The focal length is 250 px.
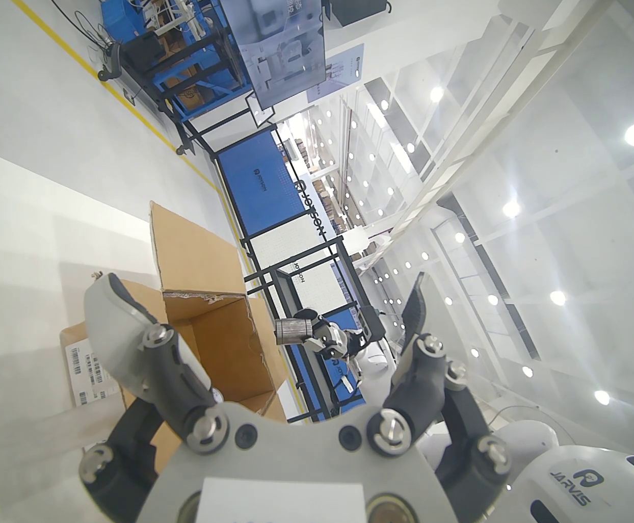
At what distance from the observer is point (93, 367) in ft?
0.859

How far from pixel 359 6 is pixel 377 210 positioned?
3781 mm

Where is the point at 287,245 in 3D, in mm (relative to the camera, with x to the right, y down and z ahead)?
(-413, -218, 3425)

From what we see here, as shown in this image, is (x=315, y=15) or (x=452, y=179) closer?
(x=315, y=15)

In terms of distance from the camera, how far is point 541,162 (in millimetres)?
4234

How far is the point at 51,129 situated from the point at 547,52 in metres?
6.464

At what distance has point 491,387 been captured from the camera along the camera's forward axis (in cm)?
538.1

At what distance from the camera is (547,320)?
4.439 m

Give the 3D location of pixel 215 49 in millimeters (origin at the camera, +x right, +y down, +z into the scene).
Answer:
(-914, -1935, 2084)

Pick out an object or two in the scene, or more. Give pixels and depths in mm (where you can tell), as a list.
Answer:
- box (201, 261): 395 mm
- cylinder (291, 332)

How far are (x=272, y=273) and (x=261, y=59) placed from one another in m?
2.206

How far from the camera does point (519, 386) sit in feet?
16.804

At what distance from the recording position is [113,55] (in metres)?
1.652

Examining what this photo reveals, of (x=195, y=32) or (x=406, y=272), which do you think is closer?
(x=195, y=32)

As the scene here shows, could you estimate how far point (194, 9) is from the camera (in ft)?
7.142

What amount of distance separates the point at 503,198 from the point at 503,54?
238.1 cm

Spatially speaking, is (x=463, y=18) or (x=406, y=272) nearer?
(x=463, y=18)

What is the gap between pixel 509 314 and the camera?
5.018m
